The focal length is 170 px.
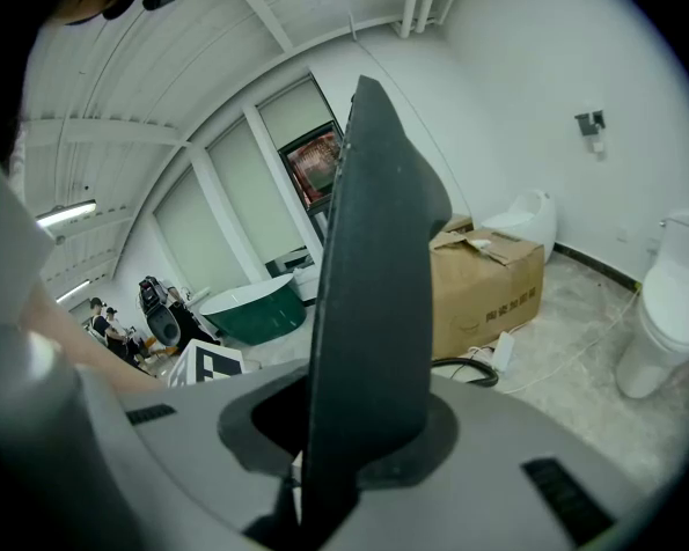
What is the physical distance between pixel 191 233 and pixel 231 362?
3.04m

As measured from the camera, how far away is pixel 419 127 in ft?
4.11

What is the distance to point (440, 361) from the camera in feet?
2.73

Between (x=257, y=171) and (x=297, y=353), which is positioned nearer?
(x=297, y=353)

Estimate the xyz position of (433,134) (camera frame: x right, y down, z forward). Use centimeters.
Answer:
(84.1, -131.4, 125.3)

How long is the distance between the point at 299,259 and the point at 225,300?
3.992 feet

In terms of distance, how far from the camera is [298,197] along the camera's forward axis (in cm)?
184.9

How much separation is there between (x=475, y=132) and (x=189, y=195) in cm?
358.2

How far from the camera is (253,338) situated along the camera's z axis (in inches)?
69.80

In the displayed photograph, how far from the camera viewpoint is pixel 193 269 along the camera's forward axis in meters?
2.36

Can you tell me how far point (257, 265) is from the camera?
7.043 ft

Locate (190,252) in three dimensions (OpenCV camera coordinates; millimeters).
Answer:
(-2470, -345, 2246)

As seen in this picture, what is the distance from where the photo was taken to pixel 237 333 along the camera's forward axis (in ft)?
5.60

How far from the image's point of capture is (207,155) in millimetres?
1658

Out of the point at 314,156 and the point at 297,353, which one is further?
the point at 314,156

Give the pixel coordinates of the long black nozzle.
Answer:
(372,286)

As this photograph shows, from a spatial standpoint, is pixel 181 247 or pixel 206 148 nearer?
pixel 206 148

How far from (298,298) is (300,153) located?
1673 mm
